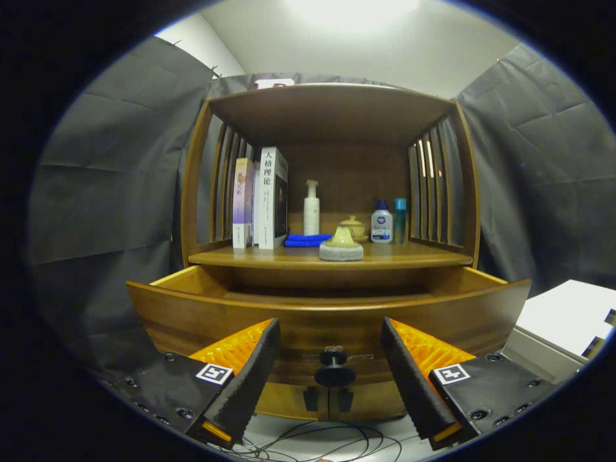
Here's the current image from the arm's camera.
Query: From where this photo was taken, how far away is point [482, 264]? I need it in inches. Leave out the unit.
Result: 31.5
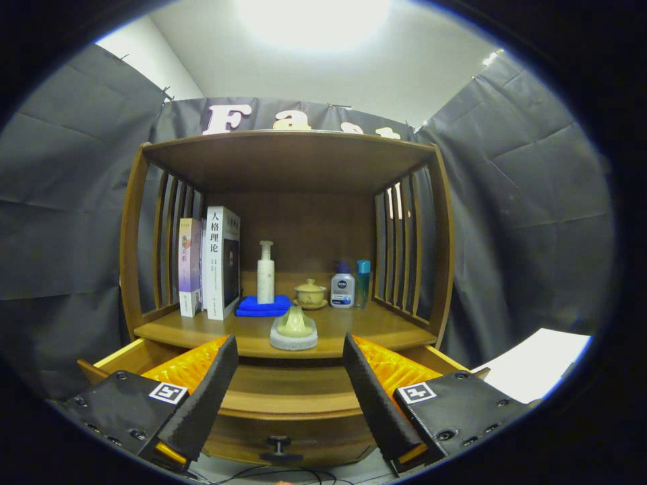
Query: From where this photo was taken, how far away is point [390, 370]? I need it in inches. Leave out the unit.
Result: 3.8
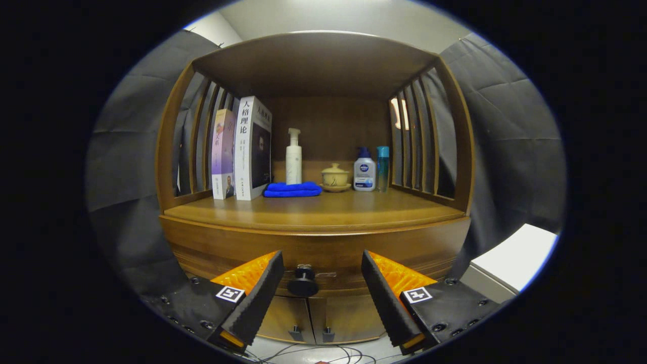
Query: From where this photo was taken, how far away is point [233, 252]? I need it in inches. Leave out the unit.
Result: 7.2
